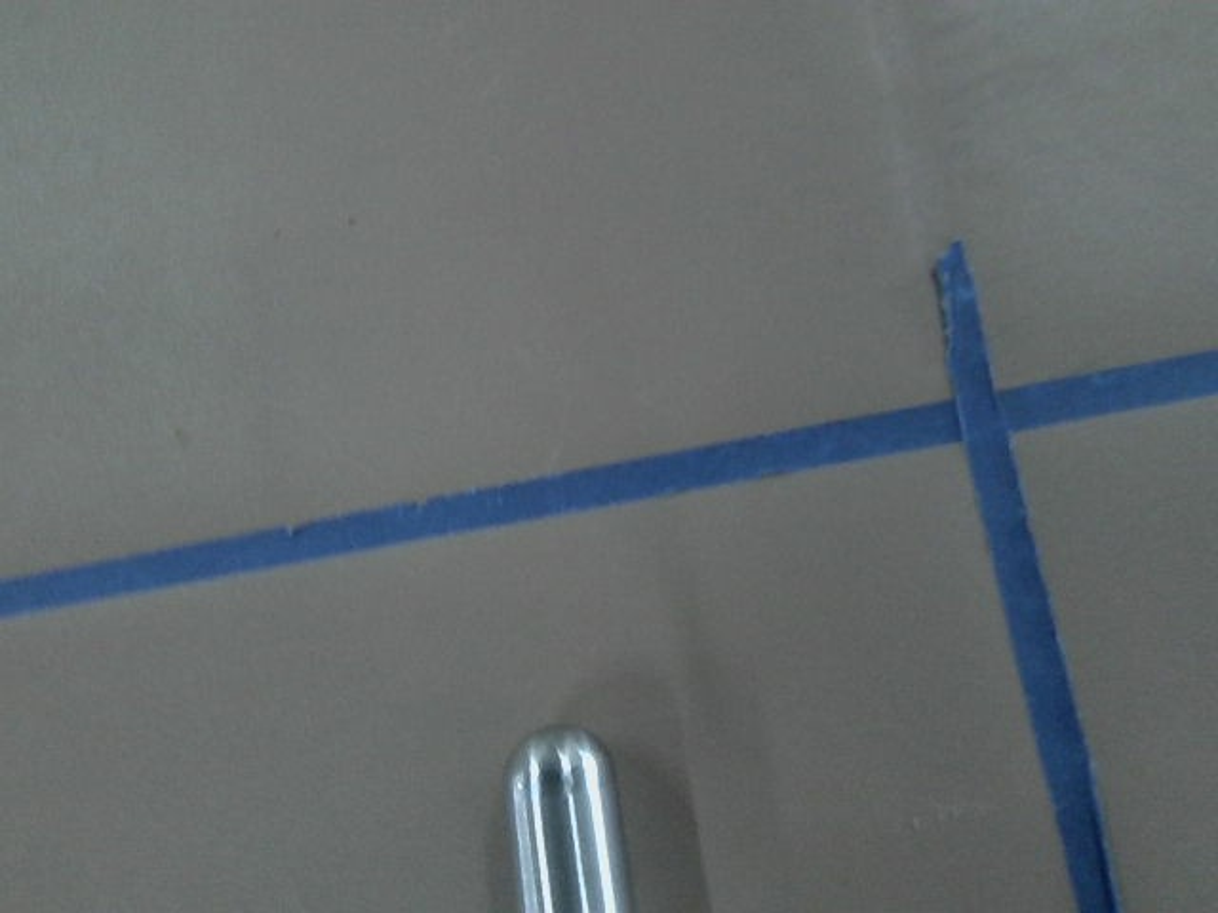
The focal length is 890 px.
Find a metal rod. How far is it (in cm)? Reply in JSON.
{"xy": [564, 816], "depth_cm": 19.5}
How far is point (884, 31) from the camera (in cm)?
22.1
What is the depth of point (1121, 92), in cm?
20.9
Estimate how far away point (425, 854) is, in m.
0.203
